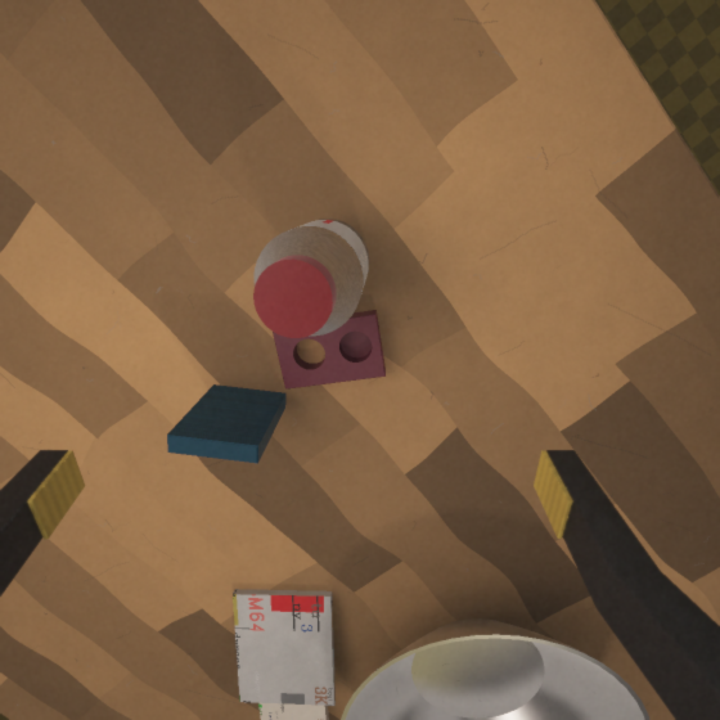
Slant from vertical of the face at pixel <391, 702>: 43 degrees
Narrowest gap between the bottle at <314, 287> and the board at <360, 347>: 0.9 centimetres
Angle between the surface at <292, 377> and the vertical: 90 degrees
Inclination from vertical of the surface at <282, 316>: 90 degrees
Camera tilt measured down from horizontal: 70 degrees
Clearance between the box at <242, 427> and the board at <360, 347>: 0.7 centimetres
